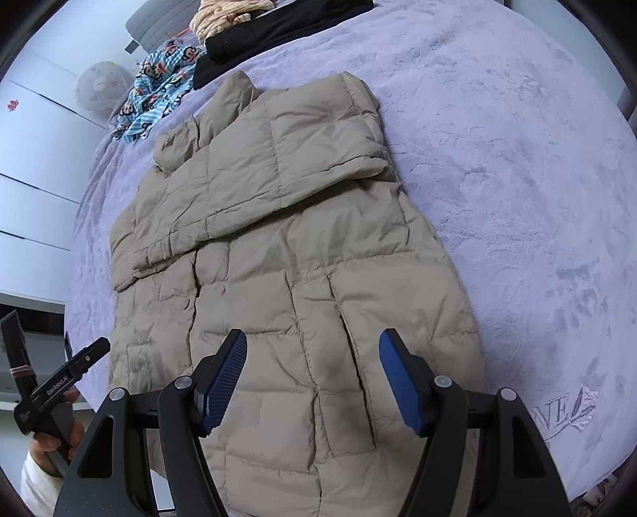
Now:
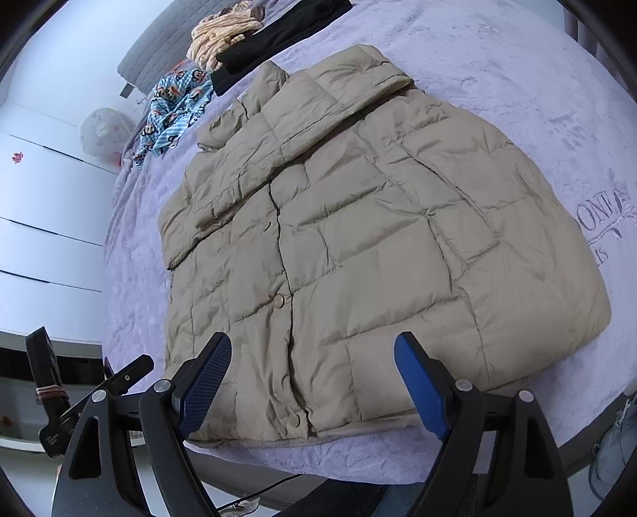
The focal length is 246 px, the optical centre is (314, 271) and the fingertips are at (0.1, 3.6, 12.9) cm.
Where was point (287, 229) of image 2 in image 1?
[198, 324]
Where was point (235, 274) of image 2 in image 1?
[155, 346]
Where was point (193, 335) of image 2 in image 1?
[128, 370]
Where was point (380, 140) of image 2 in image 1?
[308, 258]
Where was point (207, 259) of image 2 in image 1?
[141, 304]
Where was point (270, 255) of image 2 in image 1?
[181, 344]
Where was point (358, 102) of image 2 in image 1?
[296, 191]
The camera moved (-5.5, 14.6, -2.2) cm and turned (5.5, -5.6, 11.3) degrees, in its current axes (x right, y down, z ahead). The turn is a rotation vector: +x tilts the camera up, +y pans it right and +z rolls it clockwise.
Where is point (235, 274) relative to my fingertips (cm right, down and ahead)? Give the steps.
Same point in image 1: (155, 346)
Lens distortion: too large to triangulate
Estimated depth ≈ 27.4 cm
Right of the camera ≈ -9.0 cm
Down from the camera ≈ 0.4 cm
Offset = (right, down, depth) - fingertips = (-9.0, 0.4, 27.4) - (0.1, 3.6, 12.9) = (-9.1, -3.2, 14.5) cm
If I closed now, would that point be between the fingertips? no
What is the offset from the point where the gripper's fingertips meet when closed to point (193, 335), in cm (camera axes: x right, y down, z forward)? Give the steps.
Same point in image 1: (128, 370)
Lens distortion: too large to triangulate
Estimated depth ≈ 31.0 cm
Right of the camera ≈ -17.1 cm
Down from the camera ≈ 9.2 cm
Offset = (right, down, depth) - fingertips = (-17.1, 9.2, 31.0) - (0.1, 3.6, 12.9) = (-17.2, 5.6, 18.1) cm
If I closed now, would that point be between the fingertips? no
